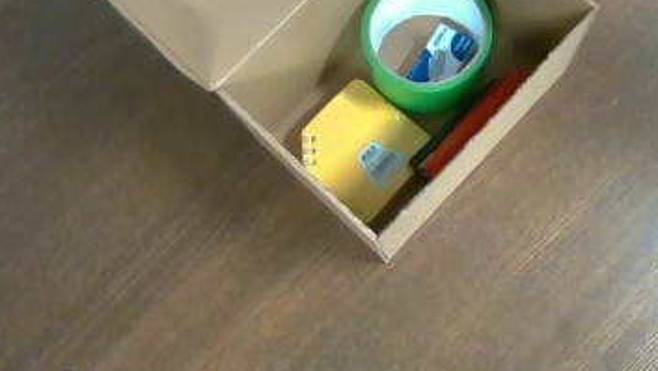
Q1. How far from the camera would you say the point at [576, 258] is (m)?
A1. It's about 0.403 m away.

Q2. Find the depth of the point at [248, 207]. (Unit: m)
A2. 0.451 m.

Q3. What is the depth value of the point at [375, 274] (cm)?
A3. 42.4 cm from the camera.

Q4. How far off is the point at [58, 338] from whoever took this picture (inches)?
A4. Approximately 17.8 in.

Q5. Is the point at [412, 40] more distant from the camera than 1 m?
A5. nope

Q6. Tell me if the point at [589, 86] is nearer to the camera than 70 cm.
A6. yep

